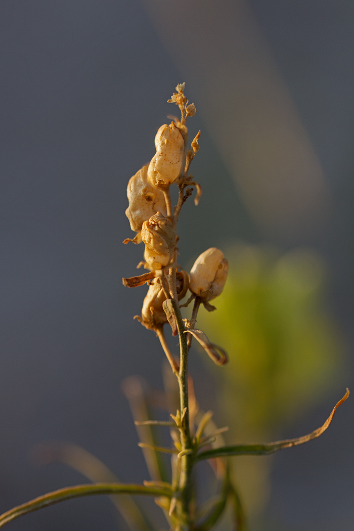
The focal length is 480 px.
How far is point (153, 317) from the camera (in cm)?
6.9
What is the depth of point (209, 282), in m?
0.07
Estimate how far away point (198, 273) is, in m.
0.07
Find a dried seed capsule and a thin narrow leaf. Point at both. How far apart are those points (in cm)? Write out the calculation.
Dried seed capsule: at (142, 201), depth ≈ 6.7 cm
Thin narrow leaf: at (269, 445), depth ≈ 7.2 cm
Difference in the image plane ≈ 4.0 cm
Depth difference = 7.2 - 6.7 = 0.5 cm
Straight-line distance = sqrt(difference in the image plane^2 + depth difference^2) = sqrt(4.0^2 + 0.5^2) = 4.0 cm
